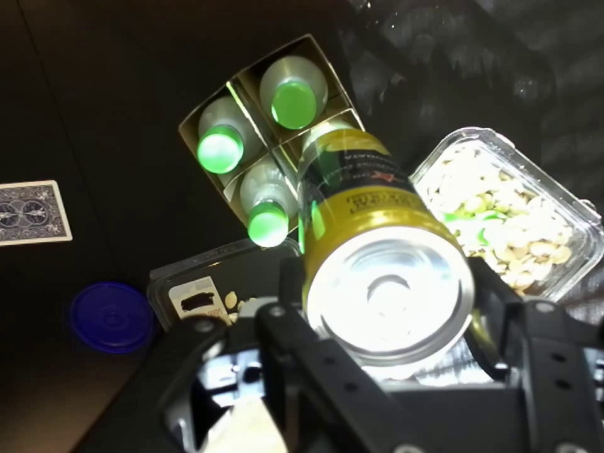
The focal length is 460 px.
Would you say the blue lid at 111,317 sits under 64 cm away from the camera?
yes
How far from the camera would you say the point at 397,213 is?
15.3 cm
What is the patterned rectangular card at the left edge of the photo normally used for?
It is normally used for playing card games.
Depth ordering question: the point at 218,260 in front of the can at 369,201 relative to the camera?
no
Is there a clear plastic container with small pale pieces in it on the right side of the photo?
Yes, there is.
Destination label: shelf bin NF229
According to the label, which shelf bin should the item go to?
Bin NF229
i need the depth for the playing card at 21,212
46.7 cm
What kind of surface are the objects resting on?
A dark, black surface.
